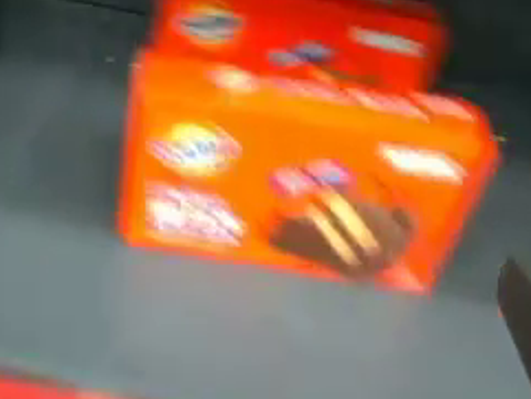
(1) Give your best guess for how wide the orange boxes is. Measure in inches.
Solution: 3.8 inches
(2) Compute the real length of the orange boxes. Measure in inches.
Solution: 6.5 inches
